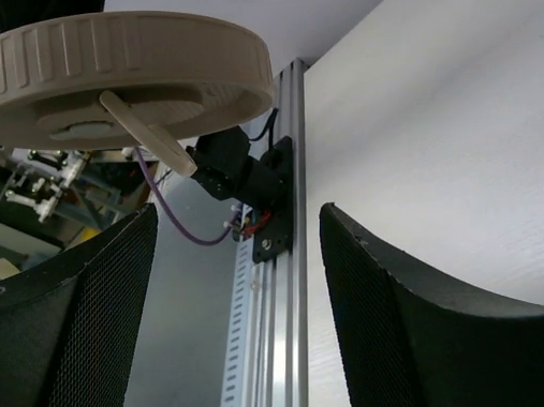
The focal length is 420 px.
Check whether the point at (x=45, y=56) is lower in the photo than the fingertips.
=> no
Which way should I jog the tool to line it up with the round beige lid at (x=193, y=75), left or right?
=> left
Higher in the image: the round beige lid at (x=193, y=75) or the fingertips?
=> the round beige lid at (x=193, y=75)
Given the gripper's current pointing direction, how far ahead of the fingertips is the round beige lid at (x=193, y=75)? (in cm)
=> 1.5 centimetres
